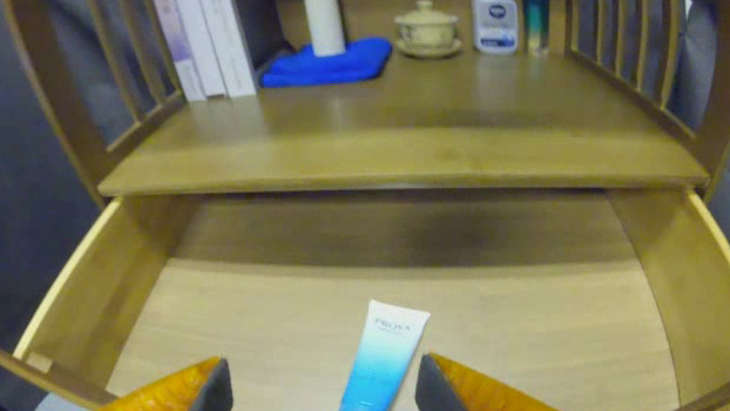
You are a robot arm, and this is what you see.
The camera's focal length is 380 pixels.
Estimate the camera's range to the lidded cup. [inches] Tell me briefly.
The camera is 15.7in from the lidded cup.
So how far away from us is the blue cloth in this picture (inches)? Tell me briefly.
Roughly 15.5in from the viewpoint.
